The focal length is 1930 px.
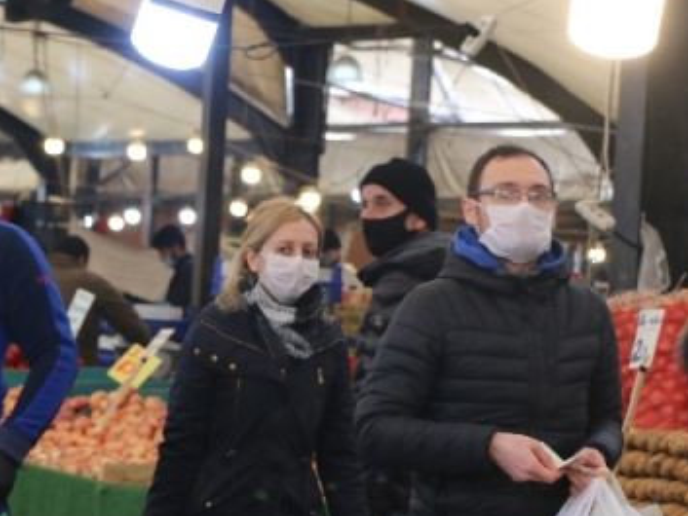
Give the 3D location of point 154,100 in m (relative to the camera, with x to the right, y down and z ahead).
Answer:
(-2.73, -2.27, 27.85)

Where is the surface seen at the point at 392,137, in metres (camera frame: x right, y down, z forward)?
(0.67, -1.66, 26.70)

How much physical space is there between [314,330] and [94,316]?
583cm

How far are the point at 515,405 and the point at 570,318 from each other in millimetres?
267

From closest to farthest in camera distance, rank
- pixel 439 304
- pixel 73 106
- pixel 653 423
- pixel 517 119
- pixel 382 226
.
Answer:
pixel 439 304
pixel 382 226
pixel 653 423
pixel 517 119
pixel 73 106

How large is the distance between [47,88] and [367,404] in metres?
23.5

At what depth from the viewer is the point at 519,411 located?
4.76m

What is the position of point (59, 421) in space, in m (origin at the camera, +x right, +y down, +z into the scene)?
(-1.40, 0.80, 9.42)

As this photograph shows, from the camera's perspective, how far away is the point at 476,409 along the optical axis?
4.75 m

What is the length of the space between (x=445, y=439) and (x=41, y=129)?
26.6m

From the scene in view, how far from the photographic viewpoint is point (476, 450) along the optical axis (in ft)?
15.2

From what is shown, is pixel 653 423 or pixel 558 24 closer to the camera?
pixel 653 423

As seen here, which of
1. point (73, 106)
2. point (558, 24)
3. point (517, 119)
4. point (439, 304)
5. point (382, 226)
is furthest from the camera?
point (73, 106)

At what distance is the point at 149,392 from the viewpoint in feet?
35.0

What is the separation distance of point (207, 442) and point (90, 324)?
596 cm

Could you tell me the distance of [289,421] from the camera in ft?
18.0

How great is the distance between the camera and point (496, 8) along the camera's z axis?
65.1ft

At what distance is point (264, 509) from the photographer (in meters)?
5.38

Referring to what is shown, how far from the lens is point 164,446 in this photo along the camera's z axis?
551 cm

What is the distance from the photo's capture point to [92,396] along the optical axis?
380 inches

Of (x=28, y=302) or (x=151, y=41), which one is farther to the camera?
(x=151, y=41)

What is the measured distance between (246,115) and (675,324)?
18005mm

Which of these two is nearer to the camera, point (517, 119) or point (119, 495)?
point (119, 495)
